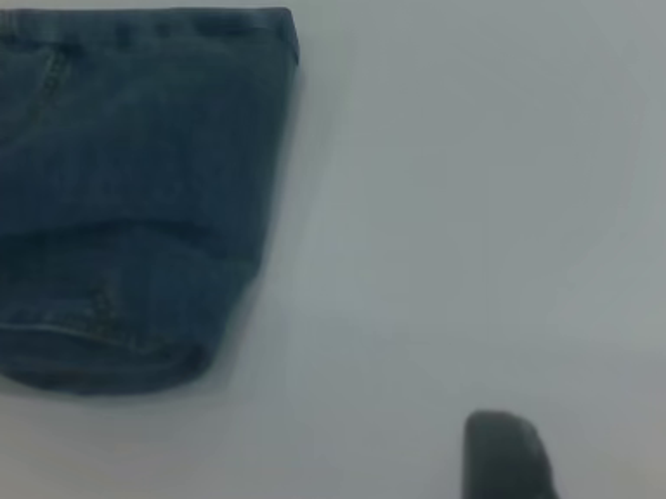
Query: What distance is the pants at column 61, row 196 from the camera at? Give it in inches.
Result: 20.6 inches
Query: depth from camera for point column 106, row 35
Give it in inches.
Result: 23.3 inches
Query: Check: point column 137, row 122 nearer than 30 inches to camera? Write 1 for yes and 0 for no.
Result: 1
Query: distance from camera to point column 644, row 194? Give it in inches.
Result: 22.1 inches
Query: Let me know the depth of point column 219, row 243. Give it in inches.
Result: 20.4 inches
